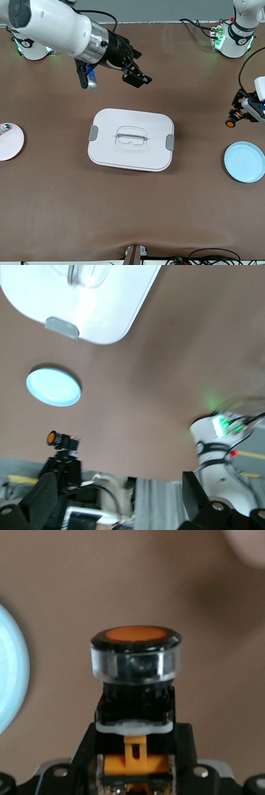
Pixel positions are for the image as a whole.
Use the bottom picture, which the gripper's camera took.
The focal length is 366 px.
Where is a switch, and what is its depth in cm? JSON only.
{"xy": [133, 661], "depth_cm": 12.0}
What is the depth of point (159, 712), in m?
0.124
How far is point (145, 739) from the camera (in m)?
0.124
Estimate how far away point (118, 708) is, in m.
0.126
